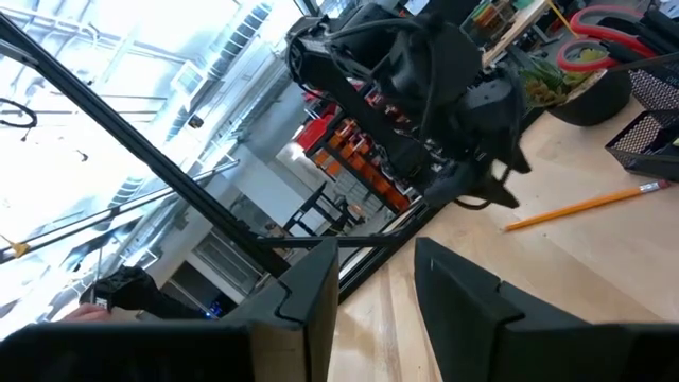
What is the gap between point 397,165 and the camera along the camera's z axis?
0.67m

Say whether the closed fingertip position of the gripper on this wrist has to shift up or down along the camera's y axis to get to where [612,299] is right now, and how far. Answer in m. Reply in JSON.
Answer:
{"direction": "down", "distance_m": 0.067}

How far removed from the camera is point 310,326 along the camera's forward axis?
63mm

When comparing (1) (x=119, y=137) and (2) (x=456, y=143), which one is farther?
(1) (x=119, y=137)

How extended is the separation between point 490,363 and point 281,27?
482.1cm

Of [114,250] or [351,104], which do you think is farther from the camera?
[114,250]

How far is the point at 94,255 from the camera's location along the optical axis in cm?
431.3

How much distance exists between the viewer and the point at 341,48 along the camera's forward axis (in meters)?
0.37

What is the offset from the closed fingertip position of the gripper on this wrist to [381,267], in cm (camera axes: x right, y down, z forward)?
(7.8, 14.2, 62.1)

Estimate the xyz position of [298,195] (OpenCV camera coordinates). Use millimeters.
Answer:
(-587, 46, 4897)

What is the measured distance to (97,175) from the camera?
3794 millimetres

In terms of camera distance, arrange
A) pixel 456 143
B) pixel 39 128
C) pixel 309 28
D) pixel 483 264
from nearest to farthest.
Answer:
pixel 456 143
pixel 483 264
pixel 309 28
pixel 39 128

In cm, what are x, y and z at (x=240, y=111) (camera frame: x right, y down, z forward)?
(-140.2, -113.6, 482.0)

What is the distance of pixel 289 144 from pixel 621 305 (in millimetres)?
4789

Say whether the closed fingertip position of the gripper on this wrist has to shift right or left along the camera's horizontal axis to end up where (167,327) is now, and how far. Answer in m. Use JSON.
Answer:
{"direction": "left", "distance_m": 0.028}

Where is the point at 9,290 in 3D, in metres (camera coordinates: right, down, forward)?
(-3.459, 1.021, 3.557)

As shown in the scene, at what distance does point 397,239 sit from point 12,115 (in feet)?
10.30

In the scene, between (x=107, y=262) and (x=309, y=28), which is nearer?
(x=309, y=28)

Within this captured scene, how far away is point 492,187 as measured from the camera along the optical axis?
37.5 centimetres

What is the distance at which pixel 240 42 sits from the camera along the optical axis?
4087 mm

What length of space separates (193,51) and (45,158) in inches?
72.35

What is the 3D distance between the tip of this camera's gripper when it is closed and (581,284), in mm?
291

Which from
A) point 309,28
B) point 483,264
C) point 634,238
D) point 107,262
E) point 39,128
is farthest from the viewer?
point 107,262

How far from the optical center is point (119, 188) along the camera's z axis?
421.3cm

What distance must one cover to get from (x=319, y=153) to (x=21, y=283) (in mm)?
3578

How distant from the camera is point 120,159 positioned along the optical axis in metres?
3.94

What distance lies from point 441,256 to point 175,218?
491.7 centimetres
